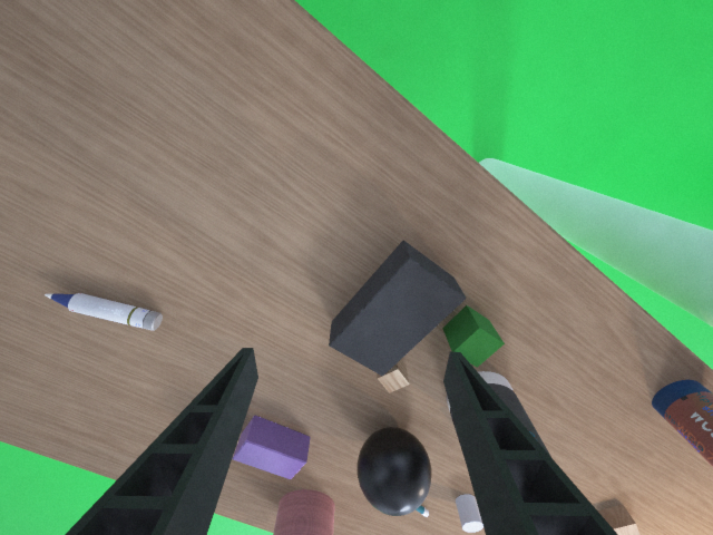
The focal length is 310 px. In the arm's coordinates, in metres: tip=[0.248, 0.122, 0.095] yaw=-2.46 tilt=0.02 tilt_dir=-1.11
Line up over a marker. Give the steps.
Marker: at (109, 310)
Spot straight below the gripper: (353, 242)
Gap right in the image ≈ -0.197 m
Gap up in the image ≈ -0.058 m
Image right, in the arm's axes = (cos(yaw), sin(yaw)) = (cos(-2.46), sin(-2.46)) = (-0.777, -0.630)
Image up, in the arm's axes = (-sin(yaw), cos(yaw)) = (0.630, -0.777)
Move = gap right × image right + gap up × image up = -0.197 × (-0.777, -0.630) + (-0.058) × (0.630, -0.777) = (0.117, 0.169) m
Goal = tip + move = (0.248, 0.122) + (0.117, 0.169) = (0.365, 0.291) m
Length of the move = √(0.117² + 0.169²) = 0.206 m
Already lined up (within 0.02 m)? 0.206 ≥ 0.02, so no
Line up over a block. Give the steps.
Block: at (472, 336)
Spot straight below the gripper: (353, 242)
Gap right in the image ≈ 0.094 m
Gap up in the image ≈ -0.063 m
Image right, in the arm's axes = (cos(yaw), sin(yaw)) = (cos(-2.46), sin(-2.46)) = (-0.777, -0.630)
Image up, in the arm's axes = (-sin(yaw), cos(yaw)) = (0.630, -0.777)
Move = gap right × image right + gap up × image up = 0.094 × (-0.777, -0.630) + (-0.063) × (0.630, -0.777) = (-0.113, -0.010) m
Goal = tip + move = (0.248, 0.122) + (-0.113, -0.010) = (0.135, 0.112) m
Length of the move = √((-0.113)² + (-0.010)²) = 0.113 m
Already lined up (within 0.02 m)? 0.113 ≥ 0.02, so no
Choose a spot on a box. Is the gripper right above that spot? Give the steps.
Box: at (394, 310)
Spot straight below the gripper: (353, 242)
Gap right in the image ≈ 0.031 m
Gap up in the image ≈ -0.039 m
Image right, in the arm's axes = (cos(yaw), sin(yaw)) = (cos(-2.46), sin(-2.46)) = (-0.777, -0.630)
Image up, in the arm's axes = (-sin(yaw), cos(yaw)) = (0.630, -0.777)
Move = gap right × image right + gap up × image up = 0.031 × (-0.777, -0.630) + (-0.039) × (0.630, -0.777) = (-0.049, 0.011) m
Goal = tip + move = (0.248, 0.122) + (-0.049, 0.011) = (0.199, 0.133) m
Length of the move = √((-0.049)² + 0.011²) = 0.050 m
Lined up (within 0.02 m)? 0.050 ≥ 0.02, so no
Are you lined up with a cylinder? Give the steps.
Cylinder: at (469, 513)
Spot straight below the gripper: (353, 242)
Gap right in the image ≈ 0.148 m
Gap up in the image ≈ -0.345 m
Image right, in the arm's axes = (cos(yaw), sin(yaw)) = (cos(-2.46), sin(-2.46)) = (-0.777, -0.630)
Image up, in the arm's axes = (-sin(yaw), cos(yaw)) = (0.630, -0.777)
Move = gap right × image right + gap up × image up = 0.148 × (-0.777, -0.630) + (-0.345) × (0.630, -0.777) = (-0.332, 0.175) m
Goal = tip + move = (0.248, 0.122) + (-0.332, 0.175) = (-0.084, 0.297) m
Length of the move = √((-0.332)² + 0.175²) = 0.375 m
Lined up (within 0.02 m)? 0.375 ≥ 0.02, so no
